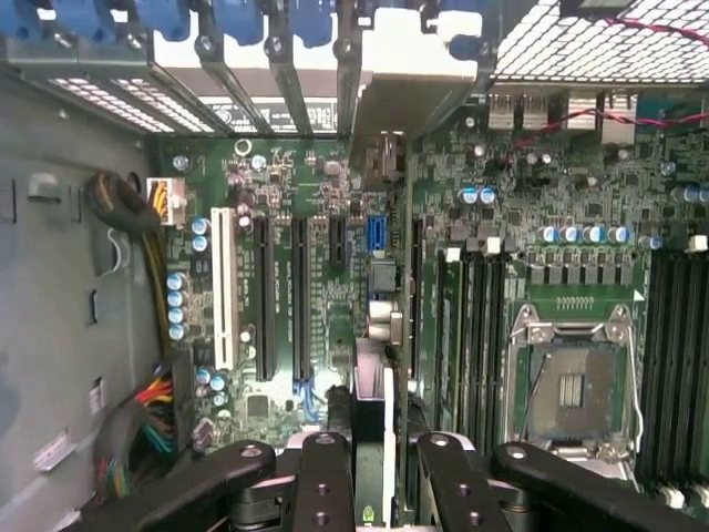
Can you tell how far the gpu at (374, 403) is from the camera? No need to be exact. 123 mm
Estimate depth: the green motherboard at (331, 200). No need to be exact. 240 mm
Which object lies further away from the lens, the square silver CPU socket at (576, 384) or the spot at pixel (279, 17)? the square silver CPU socket at (576, 384)
